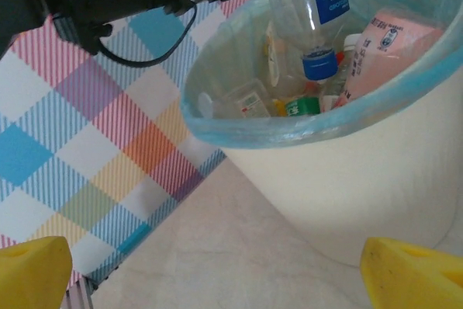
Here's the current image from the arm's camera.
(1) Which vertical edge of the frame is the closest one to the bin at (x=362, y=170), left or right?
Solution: Right
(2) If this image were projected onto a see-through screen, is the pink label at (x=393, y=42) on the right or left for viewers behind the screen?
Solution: Left
